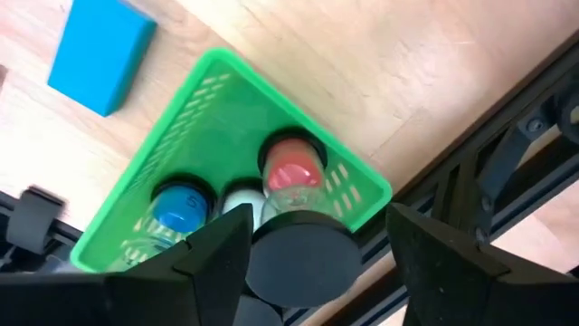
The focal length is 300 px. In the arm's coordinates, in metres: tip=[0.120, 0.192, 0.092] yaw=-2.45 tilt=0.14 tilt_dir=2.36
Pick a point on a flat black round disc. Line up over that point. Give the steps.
Flat black round disc: at (300, 259)
Where the gripper would land: (318, 215)
Error right in the picture ≈ -0.007 m
Error up in the picture ≈ -0.010 m
Picture right, in the arm's axes = (cos(yaw), sin(yaw)) = (cos(-2.45), sin(-2.45)) = (-0.770, -0.638)
Picture up, in the arm's axes = (-sin(yaw), cos(yaw)) = (0.638, -0.770)
Move = error right × picture right + error up × picture up = -0.007 × (-0.770, -0.638) + (-0.010) × (0.638, -0.770) = (-0.001, 0.012) m
Target = tip + move = (0.120, 0.192) + (-0.001, 0.012) = (0.119, 0.204) m
Length of the move = √((-0.001)² + 0.012²) = 0.012 m
Already lined up (within 0.02 m)? 0.012 < 0.02, so yes
